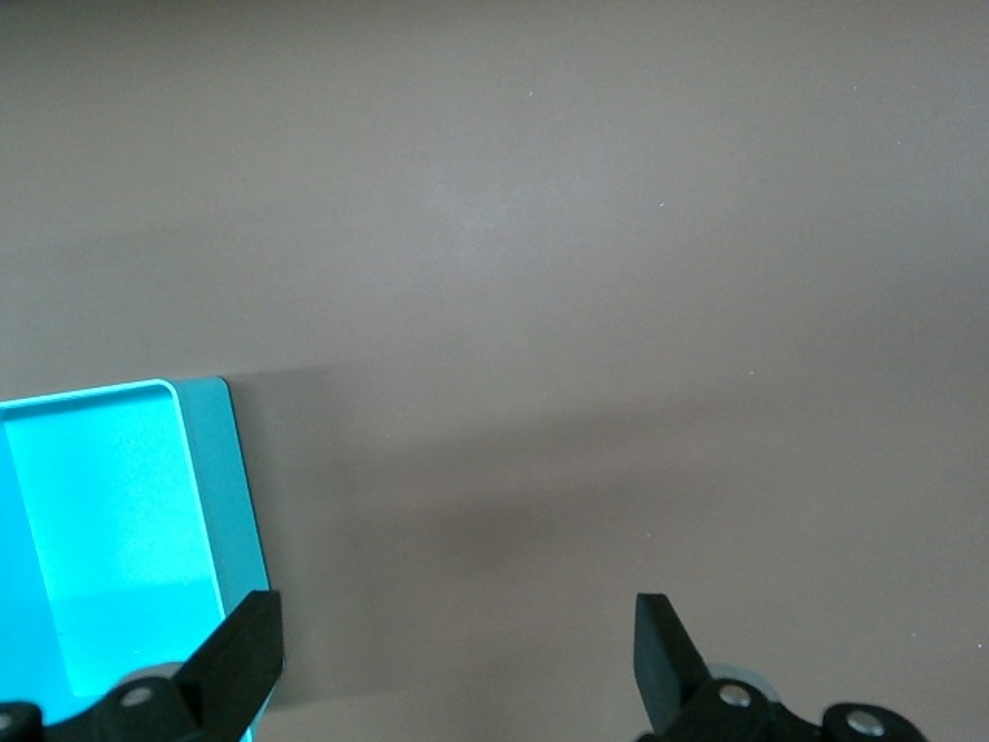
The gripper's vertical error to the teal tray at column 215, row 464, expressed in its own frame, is 4.4 cm down.
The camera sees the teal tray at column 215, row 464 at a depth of 51.8 cm.
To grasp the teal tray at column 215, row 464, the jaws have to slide left.
